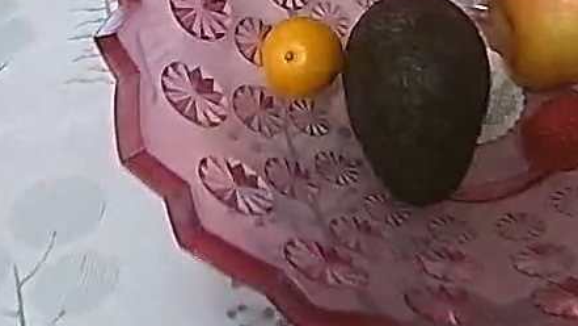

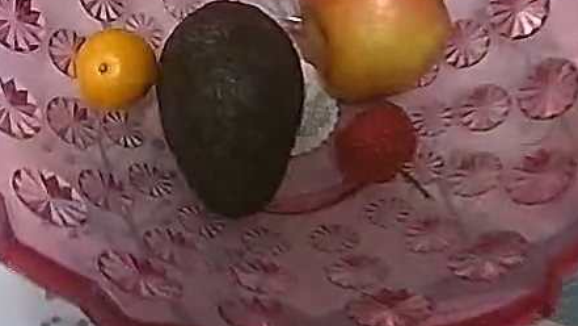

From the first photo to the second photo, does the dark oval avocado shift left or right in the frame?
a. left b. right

a

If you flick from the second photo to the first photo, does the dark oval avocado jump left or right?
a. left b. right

b

